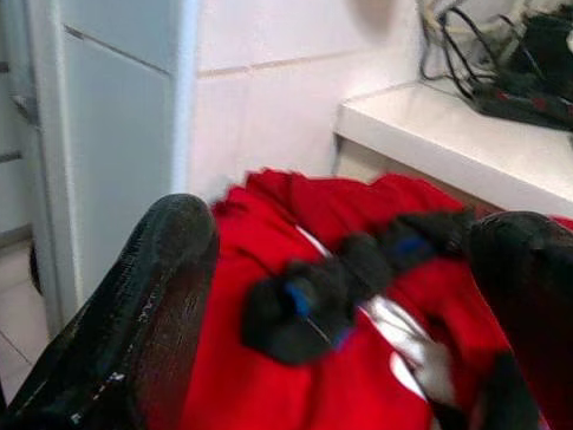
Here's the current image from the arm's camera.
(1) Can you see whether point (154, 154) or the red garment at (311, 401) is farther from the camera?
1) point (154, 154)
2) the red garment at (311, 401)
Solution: 1
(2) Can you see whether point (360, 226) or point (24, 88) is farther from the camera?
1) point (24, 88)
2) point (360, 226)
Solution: 1
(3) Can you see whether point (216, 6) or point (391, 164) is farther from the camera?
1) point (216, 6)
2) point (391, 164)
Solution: 2
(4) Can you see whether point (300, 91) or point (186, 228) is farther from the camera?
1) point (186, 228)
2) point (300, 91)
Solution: 2
